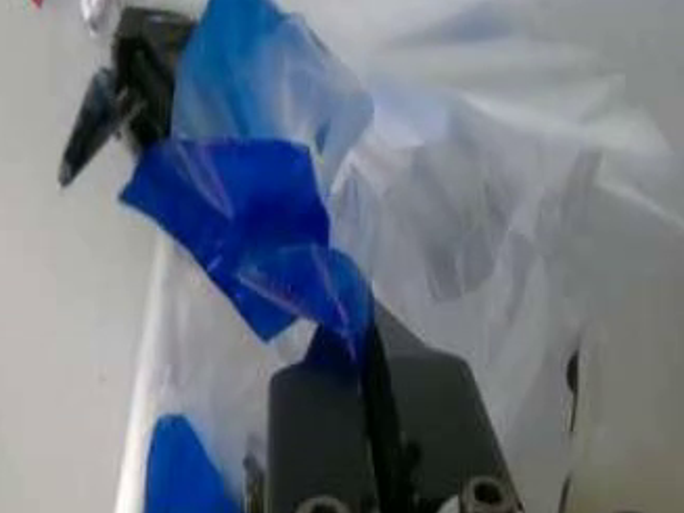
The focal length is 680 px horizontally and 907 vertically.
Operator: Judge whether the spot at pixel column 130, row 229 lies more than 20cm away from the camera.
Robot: yes
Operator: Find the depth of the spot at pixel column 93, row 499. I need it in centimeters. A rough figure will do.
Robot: 40cm
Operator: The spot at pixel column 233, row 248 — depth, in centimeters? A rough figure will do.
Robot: 14cm
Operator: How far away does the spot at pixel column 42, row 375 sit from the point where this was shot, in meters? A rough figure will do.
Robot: 0.40m
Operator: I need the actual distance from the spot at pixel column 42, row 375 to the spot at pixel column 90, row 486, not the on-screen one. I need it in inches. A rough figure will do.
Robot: 2in
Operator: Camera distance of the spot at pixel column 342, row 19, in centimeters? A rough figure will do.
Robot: 32cm
